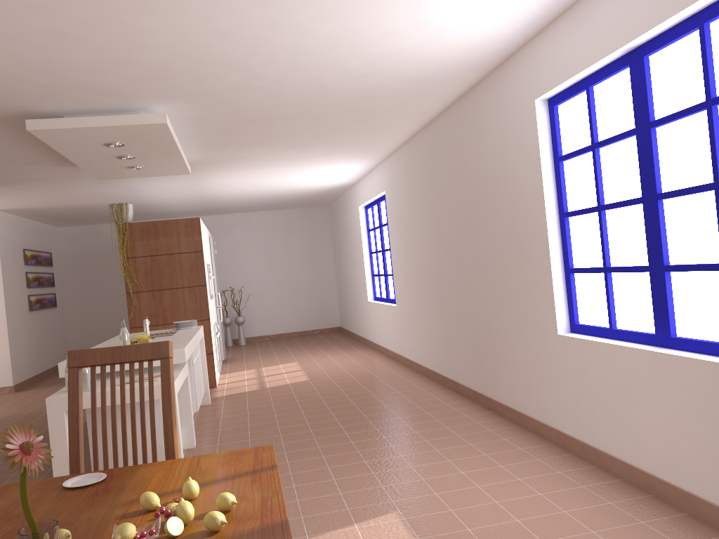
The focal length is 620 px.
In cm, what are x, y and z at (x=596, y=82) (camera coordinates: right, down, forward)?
(125, -99, 329)

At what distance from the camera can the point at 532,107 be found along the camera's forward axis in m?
3.82

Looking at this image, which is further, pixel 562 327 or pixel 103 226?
pixel 103 226

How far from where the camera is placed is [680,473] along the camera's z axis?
2.81 metres

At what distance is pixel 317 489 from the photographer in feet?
11.6

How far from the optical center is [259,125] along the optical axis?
206 inches

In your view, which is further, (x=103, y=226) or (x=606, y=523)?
(x=103, y=226)

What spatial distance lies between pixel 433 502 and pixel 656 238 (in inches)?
67.1

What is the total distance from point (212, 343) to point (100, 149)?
9.82 ft

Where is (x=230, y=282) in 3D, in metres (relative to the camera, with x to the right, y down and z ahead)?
(-2.47, 0.25, 11.94)

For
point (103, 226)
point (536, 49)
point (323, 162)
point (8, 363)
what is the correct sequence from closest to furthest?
point (536, 49)
point (323, 162)
point (8, 363)
point (103, 226)

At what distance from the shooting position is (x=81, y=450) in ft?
6.49

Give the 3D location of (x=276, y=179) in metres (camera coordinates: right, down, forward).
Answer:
(-1.10, -1.19, 8.22)

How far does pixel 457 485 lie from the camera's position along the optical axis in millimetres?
3393

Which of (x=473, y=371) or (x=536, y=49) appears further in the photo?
(x=473, y=371)

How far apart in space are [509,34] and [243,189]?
585 centimetres

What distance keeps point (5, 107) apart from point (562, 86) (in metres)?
3.48

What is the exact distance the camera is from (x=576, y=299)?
12.3 ft

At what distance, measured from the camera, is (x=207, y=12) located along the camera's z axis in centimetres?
292

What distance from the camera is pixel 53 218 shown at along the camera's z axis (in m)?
10.00

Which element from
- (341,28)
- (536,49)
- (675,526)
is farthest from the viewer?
(536,49)

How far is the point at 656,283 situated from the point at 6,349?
8320 mm

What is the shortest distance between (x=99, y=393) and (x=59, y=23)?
2.08 m
